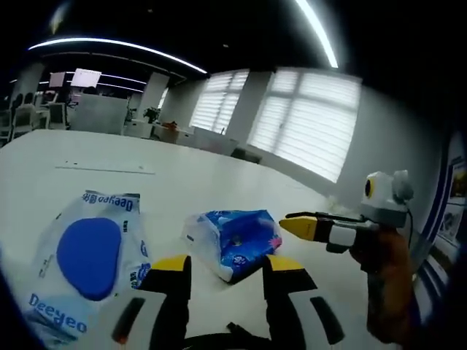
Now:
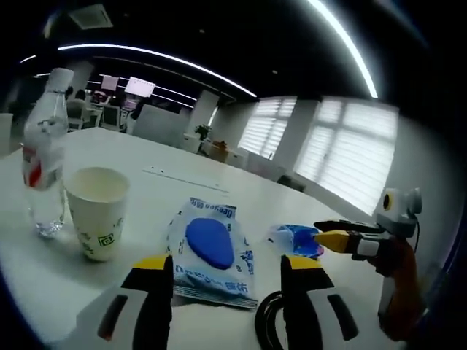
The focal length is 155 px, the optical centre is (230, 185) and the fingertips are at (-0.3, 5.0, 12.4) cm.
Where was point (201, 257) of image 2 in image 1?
[70, 281]
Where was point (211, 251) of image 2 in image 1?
[85, 270]
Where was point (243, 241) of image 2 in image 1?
[139, 248]
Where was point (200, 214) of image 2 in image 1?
[87, 213]
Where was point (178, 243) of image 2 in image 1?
[42, 262]
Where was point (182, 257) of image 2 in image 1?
[44, 281]
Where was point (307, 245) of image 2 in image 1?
[255, 238]
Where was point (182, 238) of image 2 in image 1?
[51, 254]
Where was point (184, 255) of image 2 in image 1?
[47, 279]
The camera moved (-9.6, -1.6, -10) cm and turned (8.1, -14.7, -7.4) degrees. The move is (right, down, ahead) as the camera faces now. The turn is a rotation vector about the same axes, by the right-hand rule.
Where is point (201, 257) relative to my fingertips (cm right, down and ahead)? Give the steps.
In image 1: (70, 281)
Lens distortion: too large to triangulate
Depth by eye ~ 18.0 cm
Right of the camera ~ -3.6 cm
Down from the camera ~ 9.1 cm
From the fingertips = (right, down, depth) - fingertips = (-3.6, 9.1, 18.0) - (-0.3, 5.0, 12.4) = (-3.3, 4.1, 5.6) cm
Would the fingertips close on that exact spot? no
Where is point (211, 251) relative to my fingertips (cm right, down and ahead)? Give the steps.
In image 1: (85, 270)
Lens distortion: too large to triangulate
Depth by eye ~ 19.4 cm
Right of the camera ~ -2.4 cm
Down from the camera ~ 8.8 cm
From the fingertips = (right, down, depth) - fingertips = (-2.4, 8.8, 19.4) - (-0.3, 5.0, 12.4) = (-2.1, 3.8, 7.0) cm
Would the fingertips close on that exact spot? no
